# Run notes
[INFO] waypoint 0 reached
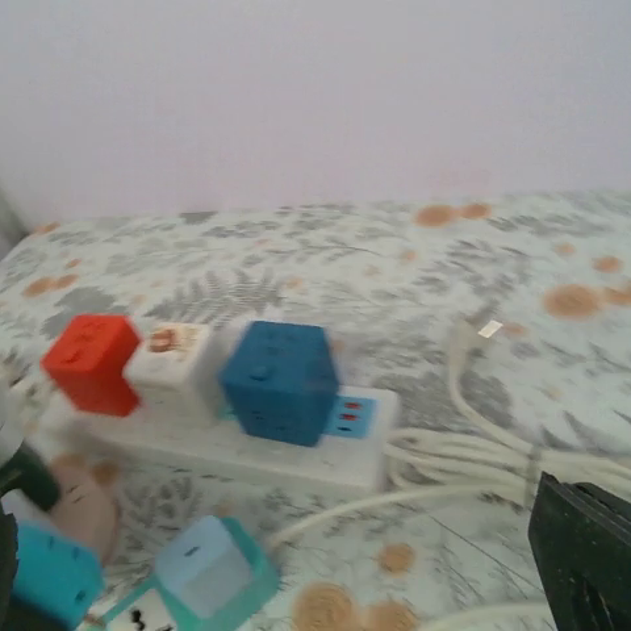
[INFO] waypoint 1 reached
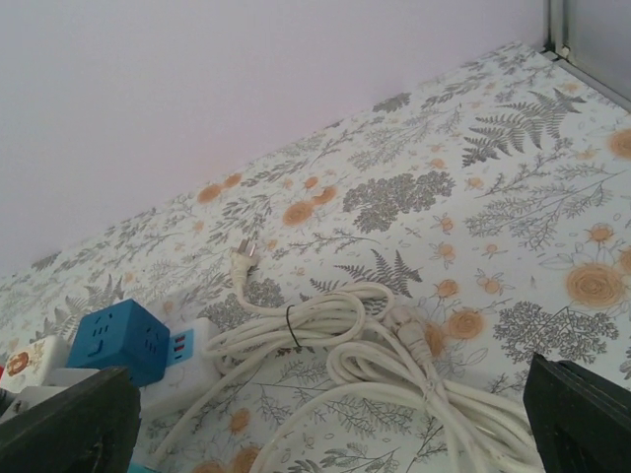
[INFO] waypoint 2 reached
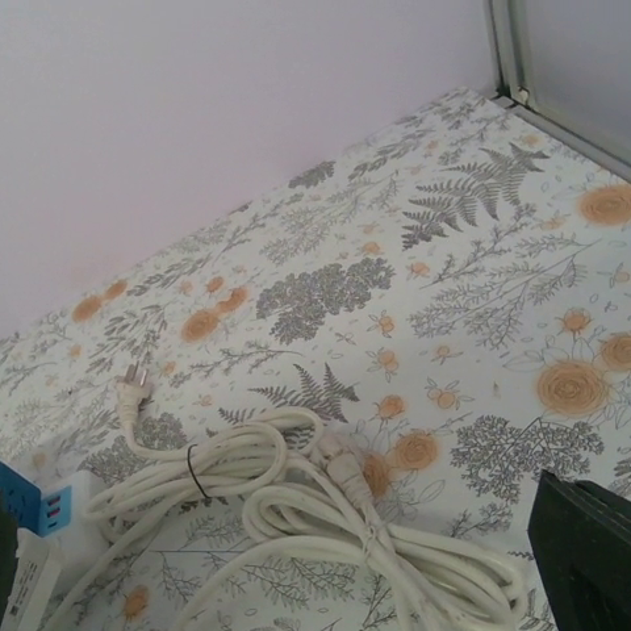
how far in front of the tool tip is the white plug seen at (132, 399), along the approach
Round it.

34 cm

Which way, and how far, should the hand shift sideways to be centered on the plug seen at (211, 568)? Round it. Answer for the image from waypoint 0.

left by 4 cm

